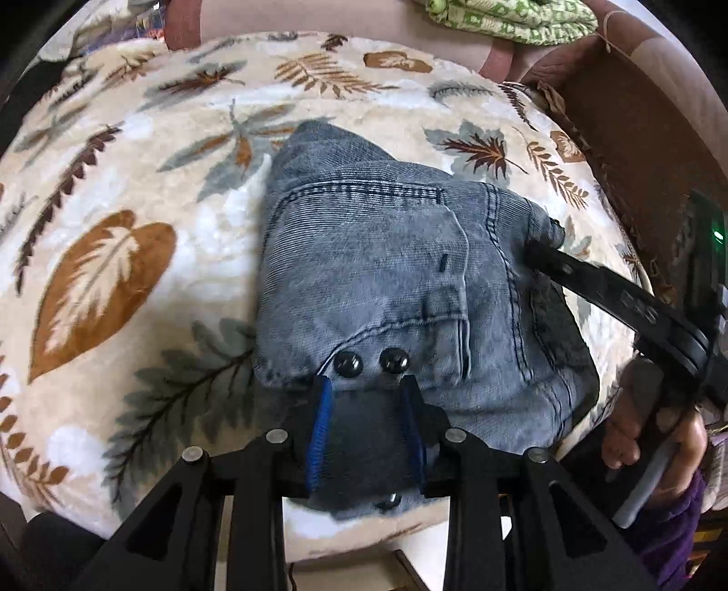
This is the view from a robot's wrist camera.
(1) Is distance camera to point x=395, y=199 smaller than 0.3 m? Reply YES or NO.
Solution: YES
(2) So which is further, point x=458, y=118 or point x=458, y=334?
Solution: Point x=458, y=118
(3) the depth at point x=510, y=267?
Solution: 0.163 m
(4) Give the depth of point x=515, y=280 relative to the camera.
Solution: 0.161 m
(5) Judging by depth only, is point x=391, y=281 nearer to the viewer than point x=497, y=185? Reply YES or NO.
Solution: YES
(6) Find the distance between point x=391, y=281 and point x=510, y=267.
Solution: 0.091 m
